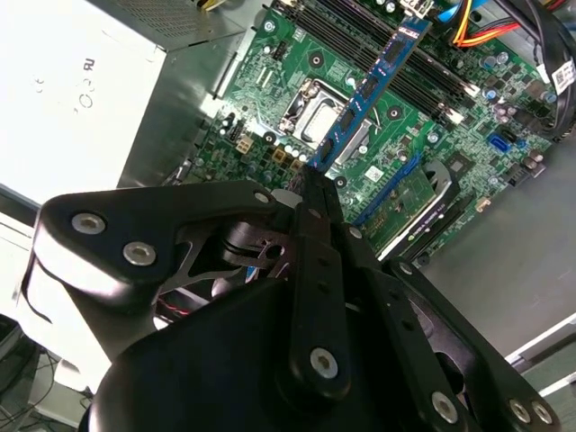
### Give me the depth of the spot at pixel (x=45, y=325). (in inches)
About 3.2 in

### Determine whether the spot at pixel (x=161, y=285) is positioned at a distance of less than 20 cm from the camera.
Yes

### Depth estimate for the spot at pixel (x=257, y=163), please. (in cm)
About 32.3 cm

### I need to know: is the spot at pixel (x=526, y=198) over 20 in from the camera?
No

